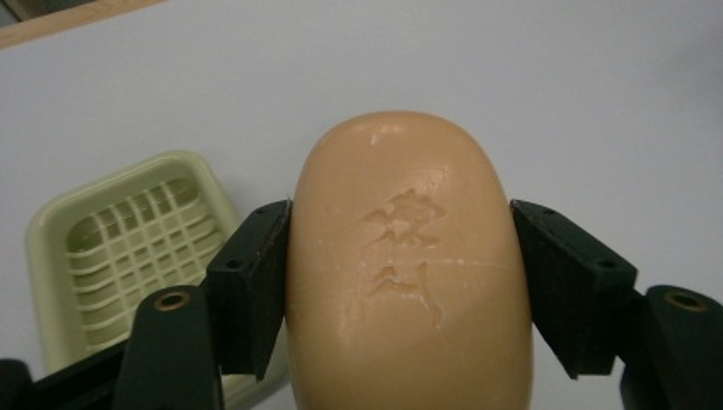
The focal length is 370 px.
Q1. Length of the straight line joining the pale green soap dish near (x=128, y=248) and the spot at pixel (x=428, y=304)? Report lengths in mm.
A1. ~170 millimeters

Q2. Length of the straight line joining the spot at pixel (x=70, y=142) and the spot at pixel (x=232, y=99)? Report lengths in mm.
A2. ~105 millimeters

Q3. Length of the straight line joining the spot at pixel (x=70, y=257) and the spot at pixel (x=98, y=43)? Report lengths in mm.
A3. ~199 millimeters

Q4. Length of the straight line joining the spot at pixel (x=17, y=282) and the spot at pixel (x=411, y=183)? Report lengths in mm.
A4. ~222 millimeters

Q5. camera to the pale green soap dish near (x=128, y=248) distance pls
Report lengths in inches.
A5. 7 inches.

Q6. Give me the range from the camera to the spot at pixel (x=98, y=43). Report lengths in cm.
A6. 29 centimeters, roughly.

